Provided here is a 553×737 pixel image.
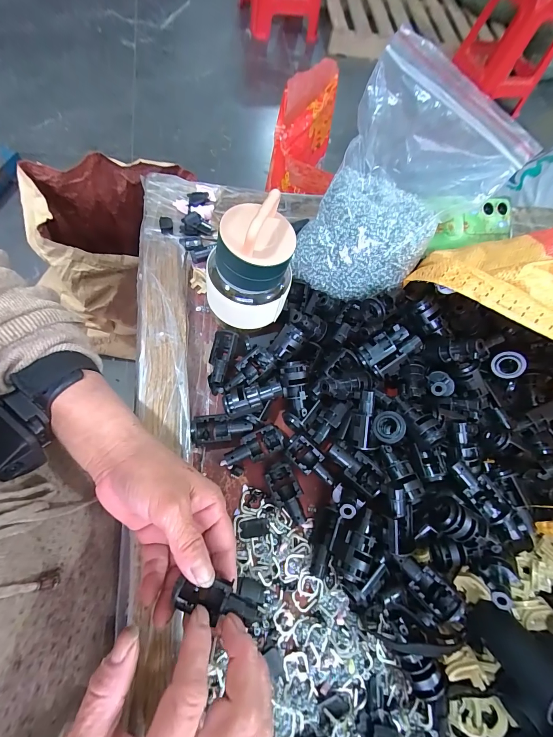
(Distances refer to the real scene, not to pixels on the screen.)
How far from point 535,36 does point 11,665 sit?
2.52 m

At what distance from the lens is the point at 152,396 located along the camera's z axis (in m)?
0.28

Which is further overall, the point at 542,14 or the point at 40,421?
the point at 542,14

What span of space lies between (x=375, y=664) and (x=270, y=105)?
2095 millimetres

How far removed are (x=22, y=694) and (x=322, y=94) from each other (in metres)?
0.82

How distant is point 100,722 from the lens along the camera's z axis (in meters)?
0.15

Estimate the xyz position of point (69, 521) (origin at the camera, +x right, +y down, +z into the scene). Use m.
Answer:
(-0.156, 0.116, 0.239)

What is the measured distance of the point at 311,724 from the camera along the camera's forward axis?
9.02 inches

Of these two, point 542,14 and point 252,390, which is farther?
point 542,14

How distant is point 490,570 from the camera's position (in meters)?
0.25

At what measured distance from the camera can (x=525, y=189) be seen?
0.78 meters

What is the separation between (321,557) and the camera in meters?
0.25

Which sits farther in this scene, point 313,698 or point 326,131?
point 326,131

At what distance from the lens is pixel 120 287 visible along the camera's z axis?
59.5 cm

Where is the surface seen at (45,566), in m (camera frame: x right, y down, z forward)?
(-0.159, 0.137, 0.218)

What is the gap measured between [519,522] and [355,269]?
0.27 m

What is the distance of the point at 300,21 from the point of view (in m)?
1.89

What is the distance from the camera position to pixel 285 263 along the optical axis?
9.65 inches

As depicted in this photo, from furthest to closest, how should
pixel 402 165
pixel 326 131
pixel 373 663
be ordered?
pixel 326 131
pixel 402 165
pixel 373 663

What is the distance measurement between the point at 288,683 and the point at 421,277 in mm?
352

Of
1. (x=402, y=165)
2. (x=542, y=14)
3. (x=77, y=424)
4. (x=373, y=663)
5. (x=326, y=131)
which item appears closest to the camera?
(x=77, y=424)

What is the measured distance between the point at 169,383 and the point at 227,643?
19.3 cm

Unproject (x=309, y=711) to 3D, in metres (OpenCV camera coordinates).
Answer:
(0.024, 0.251, 0.231)
